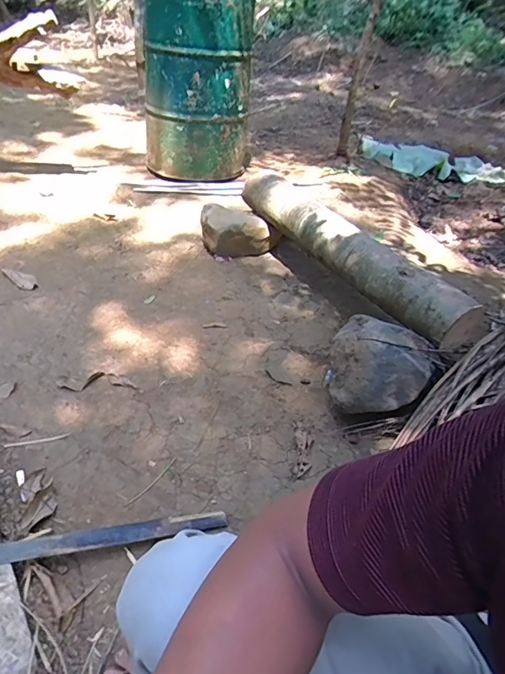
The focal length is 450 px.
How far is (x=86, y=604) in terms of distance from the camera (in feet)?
2.44

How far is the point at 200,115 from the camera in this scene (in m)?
2.36

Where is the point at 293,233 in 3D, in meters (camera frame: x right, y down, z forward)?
(0.148, -0.373, 1.611)

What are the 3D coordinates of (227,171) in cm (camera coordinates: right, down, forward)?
(-14.1, -94.6, 256.2)

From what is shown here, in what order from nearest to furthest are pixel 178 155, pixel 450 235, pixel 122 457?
1. pixel 122 457
2. pixel 450 235
3. pixel 178 155

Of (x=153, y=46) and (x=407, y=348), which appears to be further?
(x=153, y=46)

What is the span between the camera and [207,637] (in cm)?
27.1

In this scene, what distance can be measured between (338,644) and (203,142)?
8.155ft

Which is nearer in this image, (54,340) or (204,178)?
(54,340)

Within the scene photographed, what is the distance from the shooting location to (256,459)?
40.45 inches

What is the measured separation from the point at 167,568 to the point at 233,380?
2.888 feet

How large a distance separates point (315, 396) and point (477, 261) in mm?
1284

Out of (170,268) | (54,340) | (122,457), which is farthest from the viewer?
(170,268)

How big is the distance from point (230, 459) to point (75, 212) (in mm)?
1634

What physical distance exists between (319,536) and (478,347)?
44.54 inches

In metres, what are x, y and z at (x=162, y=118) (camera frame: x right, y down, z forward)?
(-0.479, -1.166, 2.388)

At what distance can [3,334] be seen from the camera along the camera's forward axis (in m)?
1.32

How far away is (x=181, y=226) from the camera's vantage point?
6.720 feet

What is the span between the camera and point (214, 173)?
2.54 m

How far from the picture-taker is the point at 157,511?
90.8 centimetres

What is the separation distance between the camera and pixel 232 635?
0.27m

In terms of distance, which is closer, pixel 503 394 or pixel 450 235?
pixel 503 394

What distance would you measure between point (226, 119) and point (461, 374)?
1917mm
